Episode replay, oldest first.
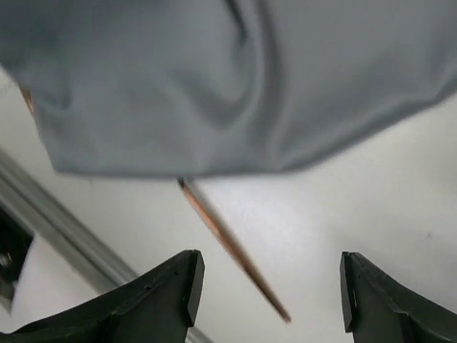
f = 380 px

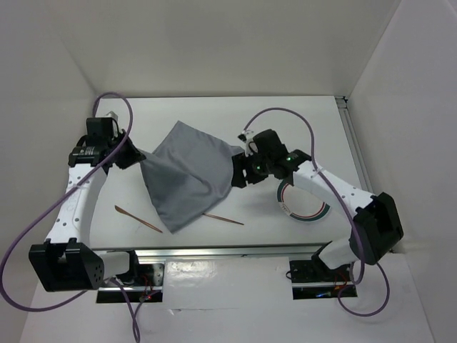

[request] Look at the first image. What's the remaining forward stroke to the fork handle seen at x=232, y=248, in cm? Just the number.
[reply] 9.7
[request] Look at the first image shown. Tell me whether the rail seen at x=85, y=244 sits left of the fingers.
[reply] Yes
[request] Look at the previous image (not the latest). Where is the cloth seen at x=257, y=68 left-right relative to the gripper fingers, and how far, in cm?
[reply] left by 1.5
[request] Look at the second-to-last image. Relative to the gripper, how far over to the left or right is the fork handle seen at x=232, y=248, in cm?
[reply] left by 3.8
